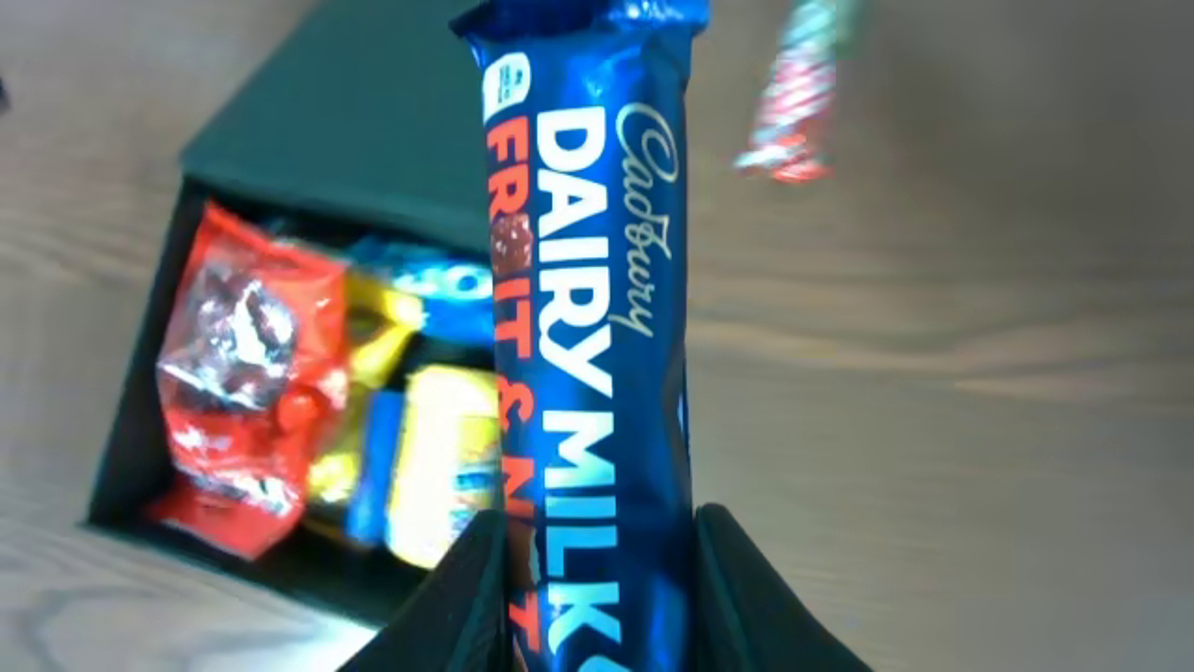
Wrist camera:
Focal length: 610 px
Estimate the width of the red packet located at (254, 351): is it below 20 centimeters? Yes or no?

Yes.

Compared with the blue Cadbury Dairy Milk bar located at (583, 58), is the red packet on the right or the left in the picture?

Left.

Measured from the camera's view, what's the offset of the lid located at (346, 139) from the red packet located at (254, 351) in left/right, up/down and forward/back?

Right: 3.7 centimeters, up: 10.5 centimeters, forward: 1.4 centimeters.

